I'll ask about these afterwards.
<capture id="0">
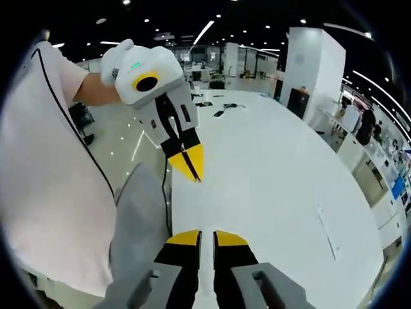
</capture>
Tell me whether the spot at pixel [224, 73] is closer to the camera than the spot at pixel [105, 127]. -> No.
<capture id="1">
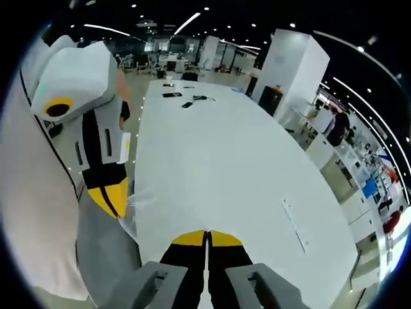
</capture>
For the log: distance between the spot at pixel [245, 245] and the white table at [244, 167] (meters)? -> Approx. 0.35 m.
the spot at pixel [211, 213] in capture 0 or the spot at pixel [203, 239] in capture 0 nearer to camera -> The spot at pixel [203, 239] in capture 0.
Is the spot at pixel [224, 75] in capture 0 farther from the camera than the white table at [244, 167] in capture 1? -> Yes.
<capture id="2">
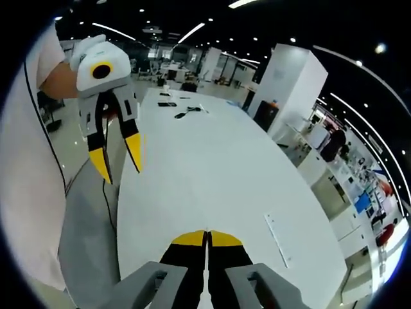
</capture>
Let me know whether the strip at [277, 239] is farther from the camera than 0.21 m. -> Yes.
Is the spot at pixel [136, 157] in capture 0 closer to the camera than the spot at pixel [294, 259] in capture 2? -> No.
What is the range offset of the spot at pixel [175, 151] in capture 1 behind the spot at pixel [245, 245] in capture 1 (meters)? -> Approx. 0.21 m.
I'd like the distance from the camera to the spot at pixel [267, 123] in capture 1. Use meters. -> Approx. 1.04 m.
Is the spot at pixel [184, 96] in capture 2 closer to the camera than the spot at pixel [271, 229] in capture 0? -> No.
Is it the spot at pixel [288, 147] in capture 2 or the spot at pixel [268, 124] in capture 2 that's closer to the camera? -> The spot at pixel [268, 124] in capture 2.
